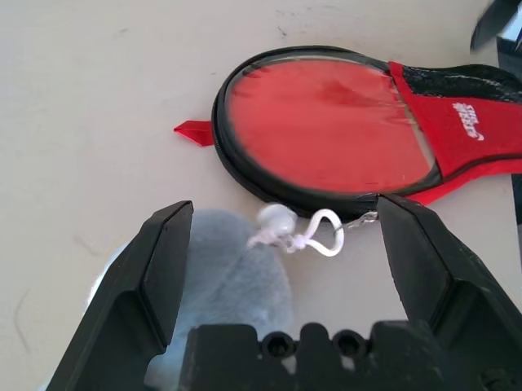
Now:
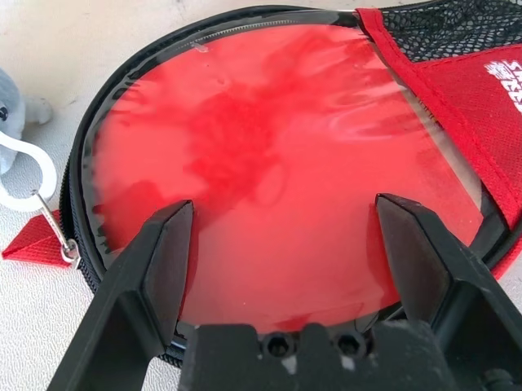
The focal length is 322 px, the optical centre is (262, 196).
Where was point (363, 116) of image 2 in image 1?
[372, 124]
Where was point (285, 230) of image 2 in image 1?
[318, 160]
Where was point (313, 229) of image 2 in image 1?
[333, 163]
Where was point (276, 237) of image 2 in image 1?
[313, 162]
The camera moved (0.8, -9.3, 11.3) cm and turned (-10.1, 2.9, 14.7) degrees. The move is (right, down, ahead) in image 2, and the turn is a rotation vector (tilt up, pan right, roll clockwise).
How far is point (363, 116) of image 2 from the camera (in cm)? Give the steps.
Match in image 1: (372, 124)
Lens distortion: small
Corrected for the turn = (372, 124) rotated by (10.1, -2.9, -14.7) degrees = (330, 38)
Disparity in y = 38 - 116 = -78 px
Pixels from centre = 38 - 196 = -158 px
Depth = (focal length * move down - pixels from centre * move ahead) / disparity = (322 * (-9.3) - (-158) * 11.3) / (-78) = (-2994.6 - (-1785.4)) / (-78) = -1209.2 / (-78) = 15.5 cm
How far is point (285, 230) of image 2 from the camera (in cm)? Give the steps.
Match in image 1: (318, 160)
Lens distortion: small
Corrected for the turn = (318, 160) rotated by (10.1, -2.9, -14.7) degrees = (285, 90)
Disparity in y = 90 - 230 = -140 px
Pixels from centre = 90 - 196 = -106 px
Depth = (focal length * move down - pixels from centre * move ahead) / disparity = (322 * (-9.3) - (-106) * 11.3) / (-140) = (-2994.6 - (-1197.8)) / (-140) = -1796.8 / (-140) = 12.8 cm
